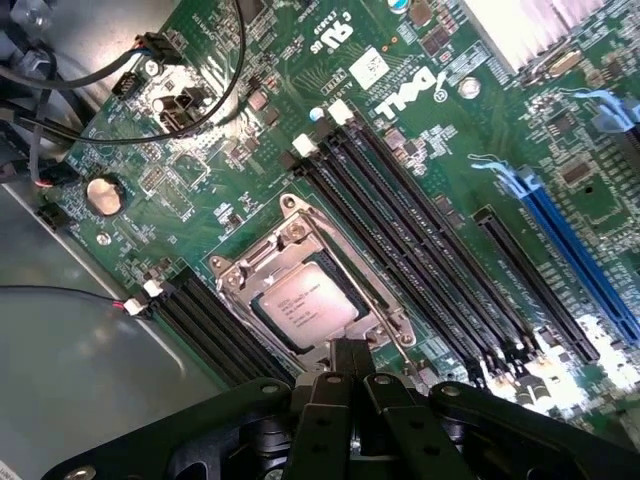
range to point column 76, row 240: 0.233 metres.
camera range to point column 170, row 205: 0.211 metres.
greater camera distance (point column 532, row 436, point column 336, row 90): Point column 336, row 90.
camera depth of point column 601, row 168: 0.162 metres.
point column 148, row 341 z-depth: 0.235 metres.
